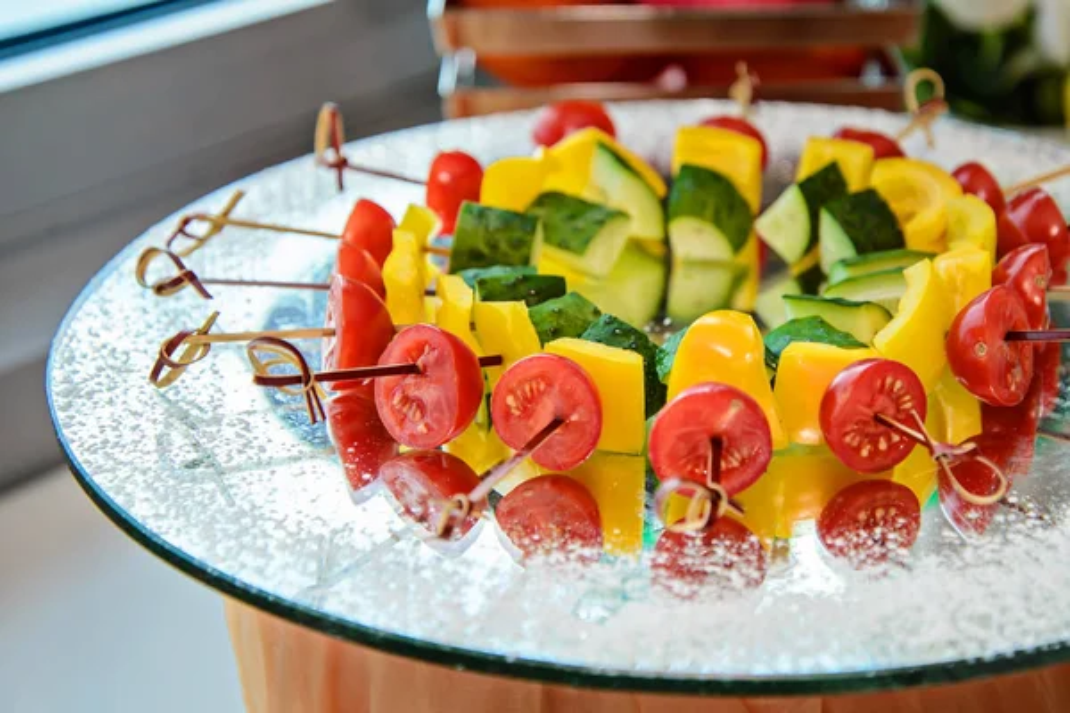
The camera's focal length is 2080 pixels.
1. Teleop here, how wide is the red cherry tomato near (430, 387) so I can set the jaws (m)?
0.024
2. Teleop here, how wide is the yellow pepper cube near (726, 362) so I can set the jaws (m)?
0.025
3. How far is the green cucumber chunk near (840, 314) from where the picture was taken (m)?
0.512
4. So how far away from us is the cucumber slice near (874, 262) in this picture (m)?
0.539
